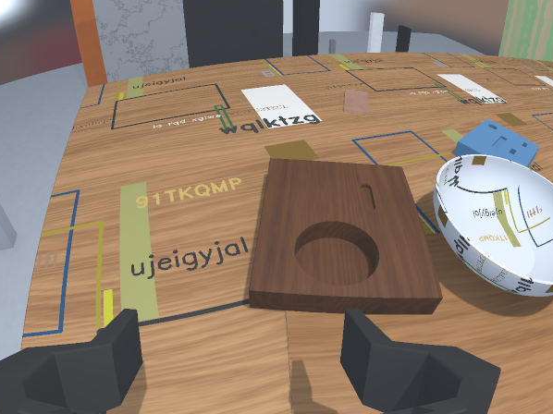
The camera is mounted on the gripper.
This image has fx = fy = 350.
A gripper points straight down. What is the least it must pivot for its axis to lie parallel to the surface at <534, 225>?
Around 59°
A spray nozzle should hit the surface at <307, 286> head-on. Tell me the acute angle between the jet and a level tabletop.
Around 90°
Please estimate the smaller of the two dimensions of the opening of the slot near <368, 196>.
Around 0.8 centimetres
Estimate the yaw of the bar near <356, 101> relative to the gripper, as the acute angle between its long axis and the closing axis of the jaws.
Around 74°
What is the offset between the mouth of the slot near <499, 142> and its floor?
Around 0.3 centimetres
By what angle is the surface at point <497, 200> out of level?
Around 32°
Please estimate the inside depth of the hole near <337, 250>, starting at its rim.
Around 1.6 centimetres
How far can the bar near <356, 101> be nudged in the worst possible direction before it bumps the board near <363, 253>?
Around 13.9 centimetres
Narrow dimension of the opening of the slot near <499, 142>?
Around 0.8 centimetres
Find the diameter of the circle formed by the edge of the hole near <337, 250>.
Around 5.4 centimetres
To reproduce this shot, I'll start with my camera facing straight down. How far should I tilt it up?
Around 49°
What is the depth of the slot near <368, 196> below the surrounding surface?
Around 0.3 centimetres
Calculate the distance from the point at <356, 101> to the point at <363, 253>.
Around 25.9 centimetres
